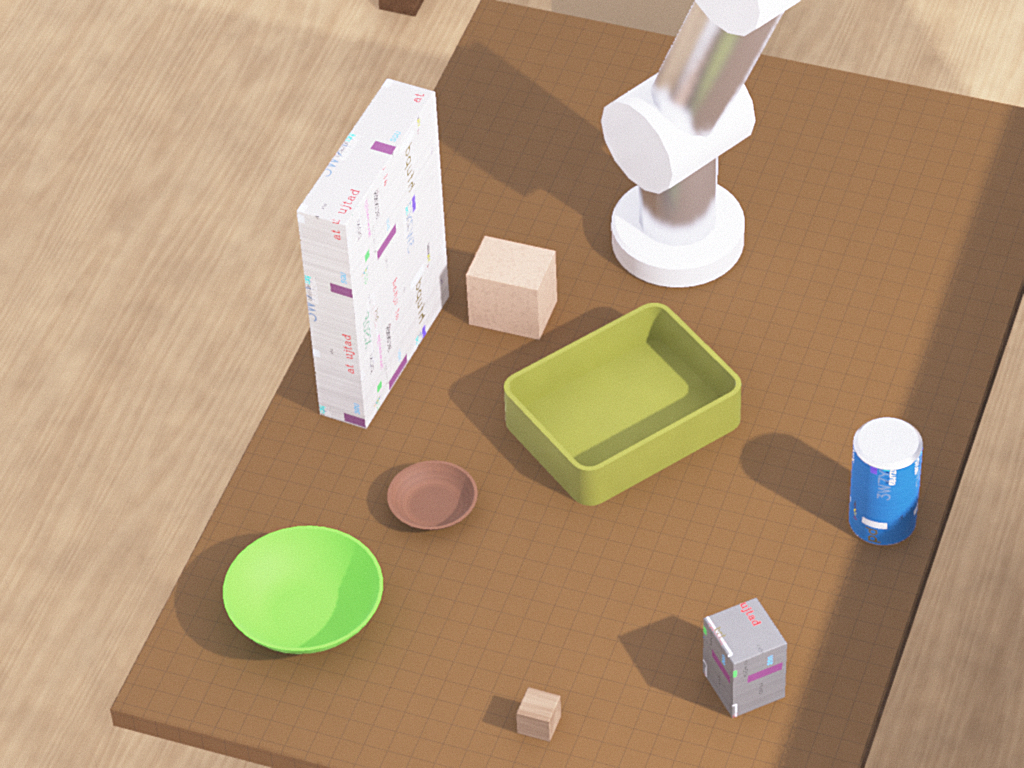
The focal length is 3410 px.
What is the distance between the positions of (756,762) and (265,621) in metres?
0.498

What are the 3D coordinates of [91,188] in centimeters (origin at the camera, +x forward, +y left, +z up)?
(460.4, 56.8, 26.4)

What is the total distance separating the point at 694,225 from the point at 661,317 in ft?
0.388

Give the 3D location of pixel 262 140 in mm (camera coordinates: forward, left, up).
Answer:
(4655, 341, 332)

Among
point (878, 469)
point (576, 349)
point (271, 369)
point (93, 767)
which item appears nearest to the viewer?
point (878, 469)

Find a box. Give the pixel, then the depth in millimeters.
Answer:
(744,657), 3150 millimeters

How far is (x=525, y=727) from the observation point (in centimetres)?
319.2

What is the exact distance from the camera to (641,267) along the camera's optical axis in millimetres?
3580

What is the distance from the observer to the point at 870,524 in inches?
130.68

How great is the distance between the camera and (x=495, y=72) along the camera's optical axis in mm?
3824

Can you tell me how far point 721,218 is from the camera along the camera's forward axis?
141.97 inches

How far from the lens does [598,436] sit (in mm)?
3447

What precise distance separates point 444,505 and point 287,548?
0.168 m

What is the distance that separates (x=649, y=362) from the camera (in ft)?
11.527

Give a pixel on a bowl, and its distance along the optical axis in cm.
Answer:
(303, 589), 332.5 cm

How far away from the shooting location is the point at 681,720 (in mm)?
3208

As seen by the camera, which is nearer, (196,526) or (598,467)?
(598,467)

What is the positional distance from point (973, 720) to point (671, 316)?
753 mm

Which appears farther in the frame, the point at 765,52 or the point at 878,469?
the point at 765,52
